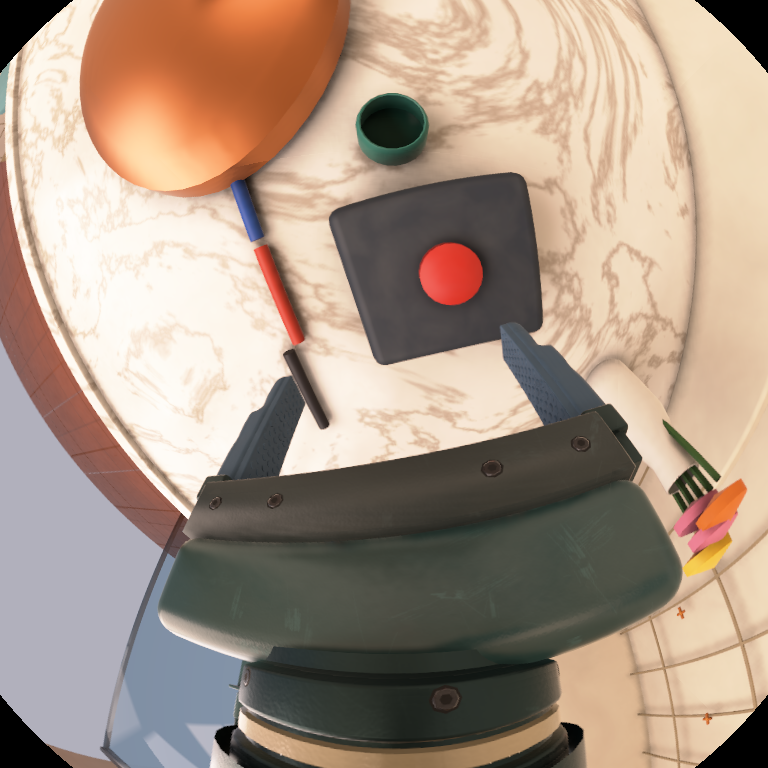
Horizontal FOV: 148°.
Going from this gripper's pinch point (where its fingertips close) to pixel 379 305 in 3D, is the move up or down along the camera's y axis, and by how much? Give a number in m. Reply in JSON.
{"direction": "up", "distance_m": 0.061}

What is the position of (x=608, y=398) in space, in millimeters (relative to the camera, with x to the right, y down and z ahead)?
(321, 21, 341)

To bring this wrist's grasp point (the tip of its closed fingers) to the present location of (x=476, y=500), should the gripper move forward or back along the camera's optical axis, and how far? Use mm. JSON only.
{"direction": "back", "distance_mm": 101}

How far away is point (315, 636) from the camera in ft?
0.12

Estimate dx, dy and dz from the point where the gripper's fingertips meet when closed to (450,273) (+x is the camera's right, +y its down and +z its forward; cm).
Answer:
(4.7, -8.0, 7.3)

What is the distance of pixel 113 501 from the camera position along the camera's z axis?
2.49 m

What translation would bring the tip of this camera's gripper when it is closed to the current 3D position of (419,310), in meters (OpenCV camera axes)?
(0.026, -0.057, 0.109)

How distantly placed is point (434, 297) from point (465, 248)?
0.163 feet

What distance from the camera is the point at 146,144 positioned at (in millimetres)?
176

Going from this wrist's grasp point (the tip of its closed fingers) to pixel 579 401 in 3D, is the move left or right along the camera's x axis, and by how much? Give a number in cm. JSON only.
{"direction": "right", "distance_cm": 5.5}

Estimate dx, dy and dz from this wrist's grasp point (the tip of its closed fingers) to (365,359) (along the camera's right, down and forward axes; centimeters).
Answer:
(-3.1, -2.3, 23.9)

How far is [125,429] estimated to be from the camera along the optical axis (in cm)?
48.9

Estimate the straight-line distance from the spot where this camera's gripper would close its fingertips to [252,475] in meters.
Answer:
0.09

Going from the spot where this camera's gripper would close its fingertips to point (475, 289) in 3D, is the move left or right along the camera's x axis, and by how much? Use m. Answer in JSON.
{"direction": "right", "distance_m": 0.072}

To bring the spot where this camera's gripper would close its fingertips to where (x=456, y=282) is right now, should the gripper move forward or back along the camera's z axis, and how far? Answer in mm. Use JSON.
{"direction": "forward", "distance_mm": 77}

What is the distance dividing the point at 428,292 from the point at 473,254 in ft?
0.17

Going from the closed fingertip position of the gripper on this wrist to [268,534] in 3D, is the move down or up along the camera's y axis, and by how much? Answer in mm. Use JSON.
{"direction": "down", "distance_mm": 42}

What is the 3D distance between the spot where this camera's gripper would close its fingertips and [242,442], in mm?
83

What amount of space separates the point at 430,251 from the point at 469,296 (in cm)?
5.1

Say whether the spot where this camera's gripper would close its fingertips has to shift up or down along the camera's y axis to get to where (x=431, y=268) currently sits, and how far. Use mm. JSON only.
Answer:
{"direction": "up", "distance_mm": 84}
